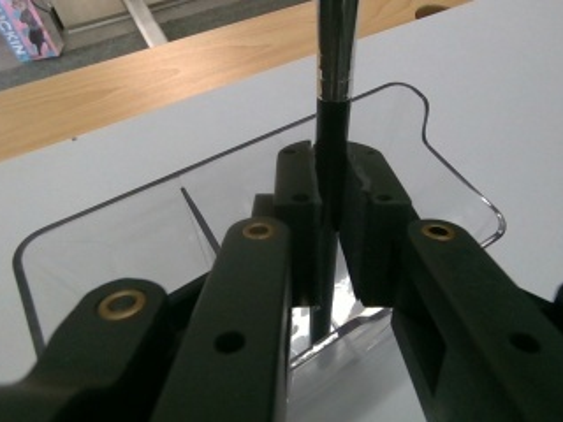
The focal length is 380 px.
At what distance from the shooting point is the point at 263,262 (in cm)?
7.1

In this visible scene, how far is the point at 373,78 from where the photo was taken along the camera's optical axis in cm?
29.1

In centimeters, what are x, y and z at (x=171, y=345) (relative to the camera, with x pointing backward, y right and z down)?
(-6.6, -1.9, 2.3)

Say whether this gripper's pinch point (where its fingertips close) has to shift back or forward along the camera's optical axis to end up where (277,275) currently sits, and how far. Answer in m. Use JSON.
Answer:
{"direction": "back", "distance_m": 0.040}

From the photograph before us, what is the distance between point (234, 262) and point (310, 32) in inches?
13.36

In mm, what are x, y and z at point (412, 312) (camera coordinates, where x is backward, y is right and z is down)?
(-79, 28, 21)

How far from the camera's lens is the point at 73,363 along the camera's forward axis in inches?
2.09

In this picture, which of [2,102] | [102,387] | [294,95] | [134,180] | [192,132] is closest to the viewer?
[102,387]

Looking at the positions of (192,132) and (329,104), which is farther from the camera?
(192,132)

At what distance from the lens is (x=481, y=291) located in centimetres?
6.1

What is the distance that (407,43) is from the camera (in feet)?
1.041

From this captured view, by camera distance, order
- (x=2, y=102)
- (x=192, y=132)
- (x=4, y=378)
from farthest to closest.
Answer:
(x=2, y=102)
(x=192, y=132)
(x=4, y=378)

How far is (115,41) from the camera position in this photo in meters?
1.403

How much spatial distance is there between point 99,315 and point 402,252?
58 millimetres

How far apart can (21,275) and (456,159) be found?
24.0 cm

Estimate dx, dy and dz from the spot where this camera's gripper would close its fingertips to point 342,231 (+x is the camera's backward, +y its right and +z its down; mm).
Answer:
(1, 6, 10)

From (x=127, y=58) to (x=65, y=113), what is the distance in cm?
7.4

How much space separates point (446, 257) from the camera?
0.229 feet

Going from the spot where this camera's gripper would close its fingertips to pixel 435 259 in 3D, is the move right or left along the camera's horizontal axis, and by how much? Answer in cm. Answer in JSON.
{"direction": "right", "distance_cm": 1.7}

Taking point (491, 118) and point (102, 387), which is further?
point (491, 118)

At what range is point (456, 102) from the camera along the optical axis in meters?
0.277

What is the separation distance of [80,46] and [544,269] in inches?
62.12

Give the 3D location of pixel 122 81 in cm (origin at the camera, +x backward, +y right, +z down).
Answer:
(-31.7, -12.9, -10.5)

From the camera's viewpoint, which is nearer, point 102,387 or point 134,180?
point 102,387

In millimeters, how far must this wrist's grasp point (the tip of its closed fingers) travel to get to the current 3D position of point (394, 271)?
31

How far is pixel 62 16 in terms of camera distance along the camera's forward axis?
140.9 cm

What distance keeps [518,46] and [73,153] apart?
35.9 cm
